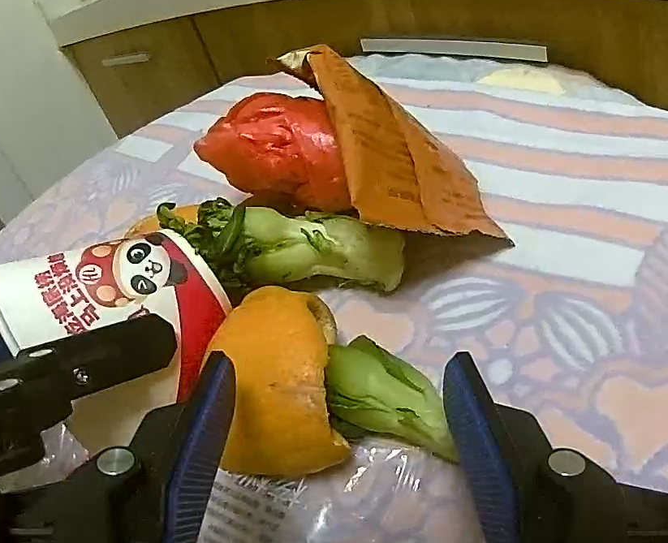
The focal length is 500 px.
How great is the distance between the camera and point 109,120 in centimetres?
78.8

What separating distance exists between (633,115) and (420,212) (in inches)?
5.33

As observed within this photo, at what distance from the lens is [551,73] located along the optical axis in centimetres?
25.5

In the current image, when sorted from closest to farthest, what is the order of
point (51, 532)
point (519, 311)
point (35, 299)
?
point (51, 532)
point (35, 299)
point (519, 311)

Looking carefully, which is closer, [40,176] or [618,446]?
[618,446]

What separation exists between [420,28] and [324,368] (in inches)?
10.50

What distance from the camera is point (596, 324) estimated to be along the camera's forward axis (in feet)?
0.49

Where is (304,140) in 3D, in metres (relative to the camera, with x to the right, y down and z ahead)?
(-0.011, -0.047, 0.175)

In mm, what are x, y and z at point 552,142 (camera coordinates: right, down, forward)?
(103, -60, 214)

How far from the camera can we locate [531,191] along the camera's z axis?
0.655 feet

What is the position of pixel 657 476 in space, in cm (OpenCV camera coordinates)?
(8.9, 5.8, 10.9)

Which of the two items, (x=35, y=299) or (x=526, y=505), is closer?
(x=526, y=505)

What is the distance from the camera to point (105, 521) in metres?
0.06

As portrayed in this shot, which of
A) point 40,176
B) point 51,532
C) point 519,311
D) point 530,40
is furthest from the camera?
point 40,176

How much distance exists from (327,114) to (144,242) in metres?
0.08

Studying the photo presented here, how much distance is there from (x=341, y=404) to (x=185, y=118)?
28.9 cm

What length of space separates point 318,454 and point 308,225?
8.5 cm

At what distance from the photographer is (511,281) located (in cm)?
17.5

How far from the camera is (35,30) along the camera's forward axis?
0.63 metres

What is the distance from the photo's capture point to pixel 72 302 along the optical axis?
0.15 m

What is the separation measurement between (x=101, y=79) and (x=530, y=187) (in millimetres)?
715

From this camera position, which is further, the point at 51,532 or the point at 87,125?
the point at 87,125

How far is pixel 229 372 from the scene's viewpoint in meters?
0.12
